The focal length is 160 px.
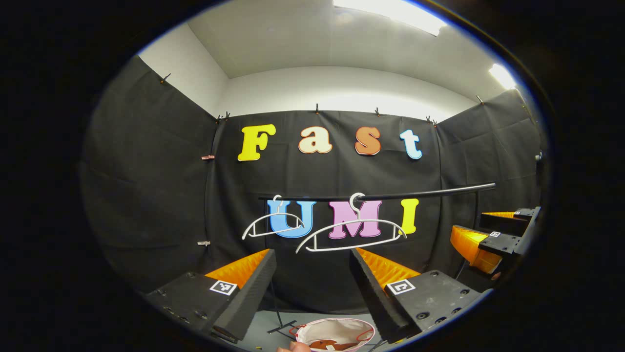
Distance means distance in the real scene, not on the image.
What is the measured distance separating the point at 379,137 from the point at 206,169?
4.597 ft

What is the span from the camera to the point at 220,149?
1.144 meters

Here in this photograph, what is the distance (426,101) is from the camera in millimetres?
1431

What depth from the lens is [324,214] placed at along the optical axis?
1004 millimetres

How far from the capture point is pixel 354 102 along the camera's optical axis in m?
1.649

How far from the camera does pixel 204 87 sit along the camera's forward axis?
1537 millimetres

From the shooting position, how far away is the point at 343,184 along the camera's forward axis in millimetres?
1054

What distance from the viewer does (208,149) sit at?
3.599 feet

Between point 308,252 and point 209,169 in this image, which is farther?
point 209,169

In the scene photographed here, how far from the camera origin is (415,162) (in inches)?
40.48

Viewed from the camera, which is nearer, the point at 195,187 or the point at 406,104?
the point at 195,187

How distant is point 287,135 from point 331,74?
5.198 feet

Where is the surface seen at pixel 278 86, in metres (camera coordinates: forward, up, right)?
(1.849, 1.498, -0.489)

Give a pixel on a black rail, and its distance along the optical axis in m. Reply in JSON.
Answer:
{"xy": [420, 194], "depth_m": 0.356}

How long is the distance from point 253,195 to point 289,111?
845 millimetres

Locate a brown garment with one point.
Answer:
(322, 344)

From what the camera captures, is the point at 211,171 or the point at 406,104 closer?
the point at 211,171

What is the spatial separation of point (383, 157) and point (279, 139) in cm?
80.9

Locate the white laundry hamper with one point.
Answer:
[337,329]

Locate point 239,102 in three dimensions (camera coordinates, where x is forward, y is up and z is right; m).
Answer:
(1.858, 1.266, -1.064)
